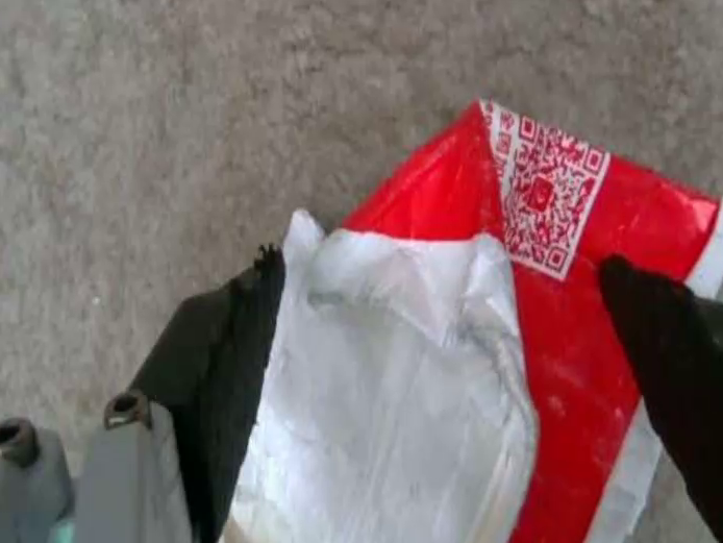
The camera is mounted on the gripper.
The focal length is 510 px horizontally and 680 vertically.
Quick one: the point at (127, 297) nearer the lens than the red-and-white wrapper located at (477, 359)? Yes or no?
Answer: no
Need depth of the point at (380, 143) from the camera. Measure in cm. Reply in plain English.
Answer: The range from the camera to the point at (380, 143) is 14 centimeters.
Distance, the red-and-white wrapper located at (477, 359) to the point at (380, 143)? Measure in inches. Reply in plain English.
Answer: The 3D distance between the red-and-white wrapper located at (477, 359) and the point at (380, 143) comes to 2 inches.
